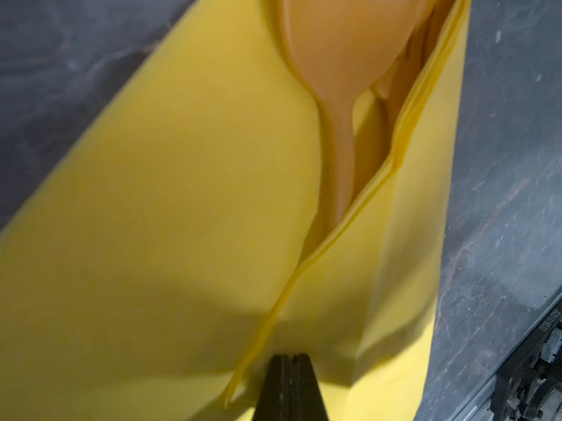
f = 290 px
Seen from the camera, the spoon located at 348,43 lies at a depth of 0.070 m.
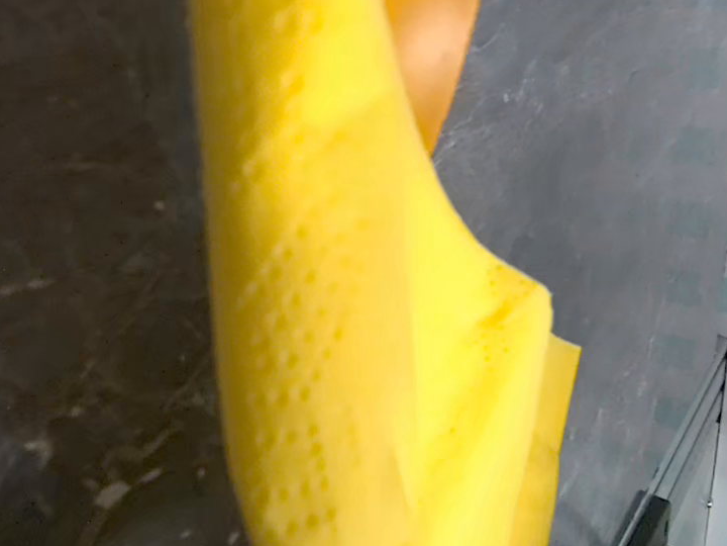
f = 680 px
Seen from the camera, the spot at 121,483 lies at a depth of 0.107 m.
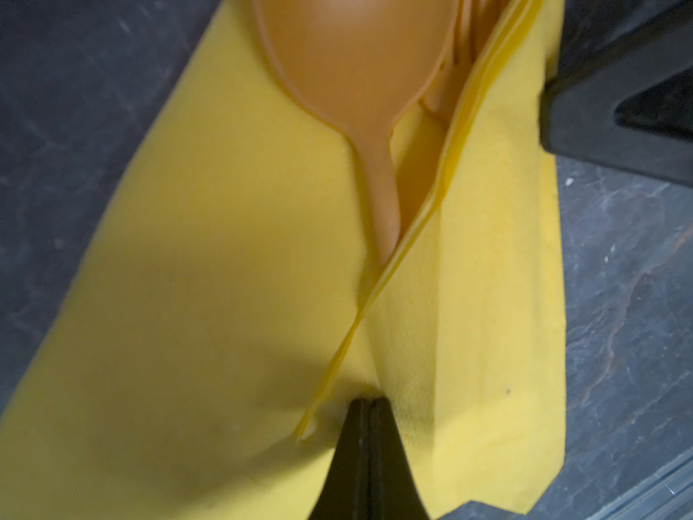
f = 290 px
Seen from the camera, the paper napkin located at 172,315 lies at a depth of 0.074 m.
